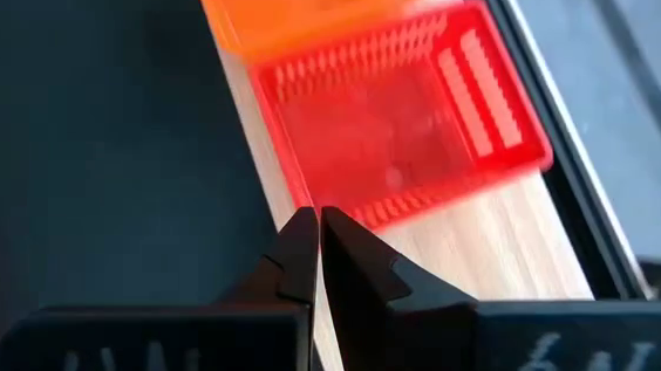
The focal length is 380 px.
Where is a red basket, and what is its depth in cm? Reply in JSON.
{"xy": [402, 122], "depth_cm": 27.6}
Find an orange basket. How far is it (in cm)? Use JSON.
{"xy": [283, 0], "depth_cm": 29.1}
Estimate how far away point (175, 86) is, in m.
0.32
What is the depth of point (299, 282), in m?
0.07
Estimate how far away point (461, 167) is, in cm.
27.1
